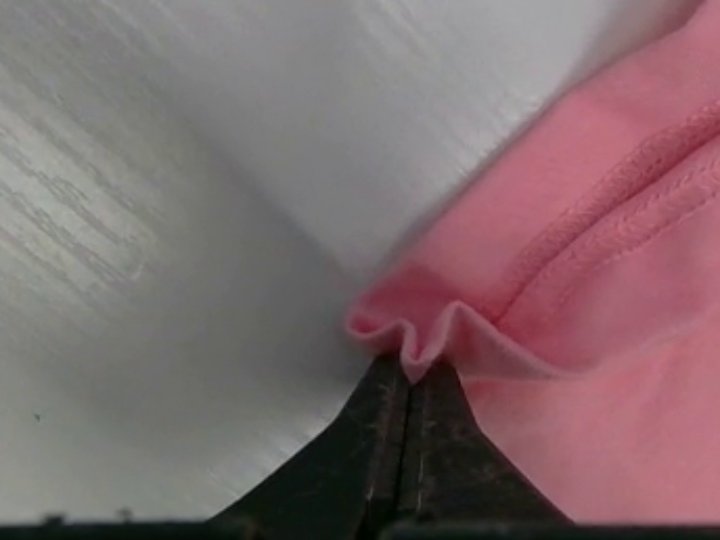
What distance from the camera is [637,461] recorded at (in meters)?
0.16

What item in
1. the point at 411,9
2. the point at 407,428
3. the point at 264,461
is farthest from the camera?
the point at 264,461

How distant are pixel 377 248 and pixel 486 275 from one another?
2.0 centimetres

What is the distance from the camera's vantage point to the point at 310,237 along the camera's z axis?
141 mm

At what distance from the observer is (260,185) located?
5.39 inches

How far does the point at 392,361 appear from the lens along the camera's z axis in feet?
0.47

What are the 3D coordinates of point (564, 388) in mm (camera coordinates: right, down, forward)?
(39, 23, 153)

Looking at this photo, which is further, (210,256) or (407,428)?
(210,256)

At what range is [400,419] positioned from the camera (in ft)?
0.37

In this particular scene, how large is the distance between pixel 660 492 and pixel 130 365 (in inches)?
4.21

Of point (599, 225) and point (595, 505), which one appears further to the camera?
point (595, 505)

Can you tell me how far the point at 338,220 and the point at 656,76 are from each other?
60 mm

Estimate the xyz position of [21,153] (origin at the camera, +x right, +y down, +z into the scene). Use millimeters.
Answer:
(-52, -18, 132)

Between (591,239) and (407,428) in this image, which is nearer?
(407,428)

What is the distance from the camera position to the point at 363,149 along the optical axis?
0.449 ft

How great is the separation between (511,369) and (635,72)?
5.7 centimetres

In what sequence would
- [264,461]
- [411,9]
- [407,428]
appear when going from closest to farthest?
[407,428]
[411,9]
[264,461]

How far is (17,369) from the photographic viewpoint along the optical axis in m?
0.14

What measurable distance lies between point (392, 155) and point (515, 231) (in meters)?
0.03

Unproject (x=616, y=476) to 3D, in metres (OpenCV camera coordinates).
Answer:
(0.052, 0.042, 0.161)

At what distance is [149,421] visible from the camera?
0.484 feet

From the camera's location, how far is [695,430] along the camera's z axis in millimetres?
159

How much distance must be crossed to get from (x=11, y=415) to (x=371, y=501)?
8.6cm
